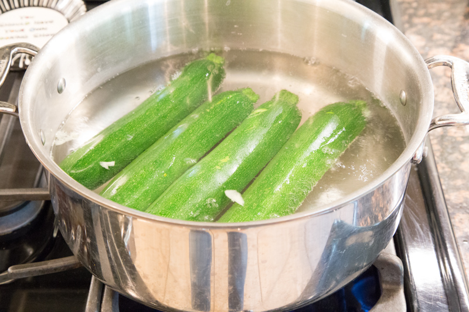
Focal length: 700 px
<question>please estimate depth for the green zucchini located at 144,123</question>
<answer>57 cm</answer>
